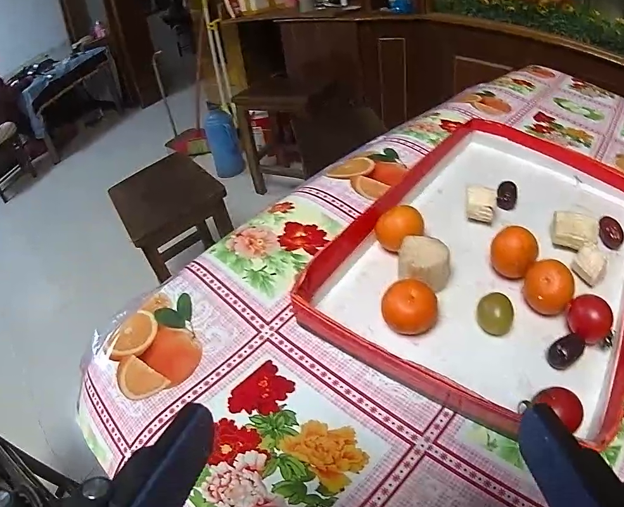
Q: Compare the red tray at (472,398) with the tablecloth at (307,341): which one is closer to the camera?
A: The red tray.
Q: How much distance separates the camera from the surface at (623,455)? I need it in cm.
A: 14.5cm.
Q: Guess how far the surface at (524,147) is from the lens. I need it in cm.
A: 35.5cm.
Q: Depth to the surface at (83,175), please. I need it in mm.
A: 2388mm.
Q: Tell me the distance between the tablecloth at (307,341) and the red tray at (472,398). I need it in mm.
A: 109mm.
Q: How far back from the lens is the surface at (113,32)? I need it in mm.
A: 2796mm.
